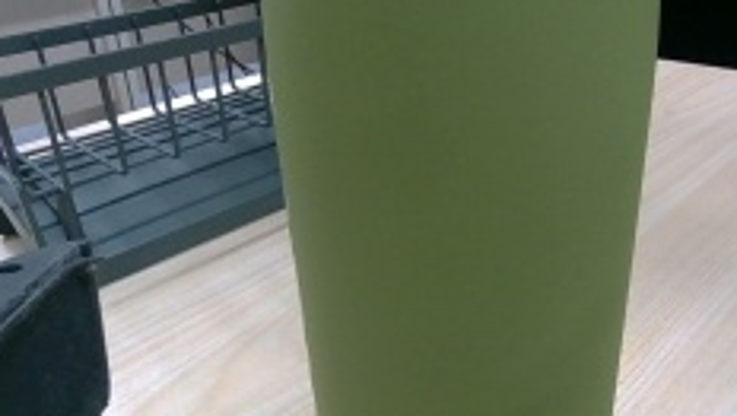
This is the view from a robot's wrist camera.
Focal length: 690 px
Find out if the spot at pixel (36, 49) is farther than 0.7 m from the camera
Return a boolean.

False

Is the spot at pixel (293, 335) less than 0.6 m away from where the picture was taken? Return a boolean.

True

Which sits further from the lens, the spot at pixel (7, 144) or the spot at pixel (357, 49)?

The spot at pixel (7, 144).

